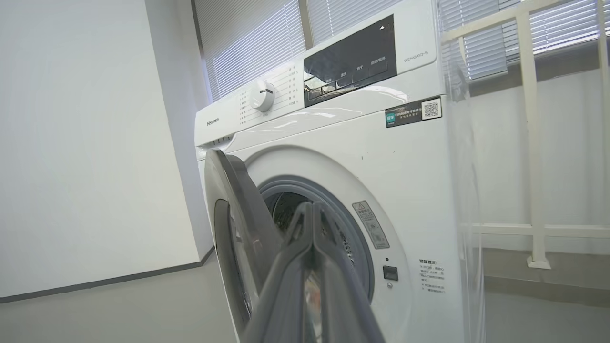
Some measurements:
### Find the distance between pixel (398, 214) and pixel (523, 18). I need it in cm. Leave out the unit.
97.0

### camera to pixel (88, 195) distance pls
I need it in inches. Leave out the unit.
55.1

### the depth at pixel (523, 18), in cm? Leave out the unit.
75.3

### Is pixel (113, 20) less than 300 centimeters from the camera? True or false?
true

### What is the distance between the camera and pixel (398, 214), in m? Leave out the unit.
0.297

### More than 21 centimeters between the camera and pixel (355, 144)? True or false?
true

